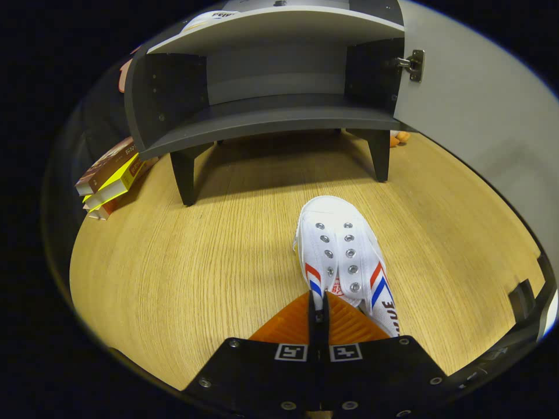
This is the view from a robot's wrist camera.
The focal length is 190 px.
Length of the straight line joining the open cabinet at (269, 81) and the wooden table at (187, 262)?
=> approximately 472 millimetres
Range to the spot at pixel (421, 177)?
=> approximately 290 millimetres
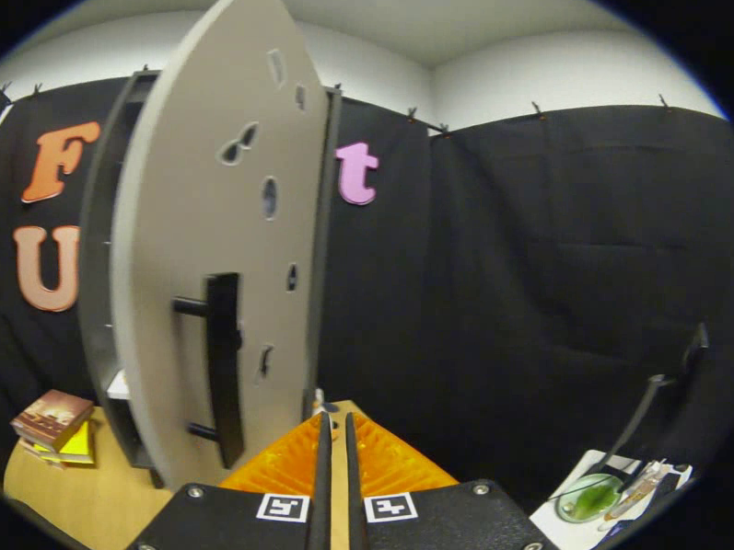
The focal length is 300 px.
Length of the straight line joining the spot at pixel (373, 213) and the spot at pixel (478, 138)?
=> approximately 619 millimetres
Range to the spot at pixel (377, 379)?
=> approximately 1198 millimetres
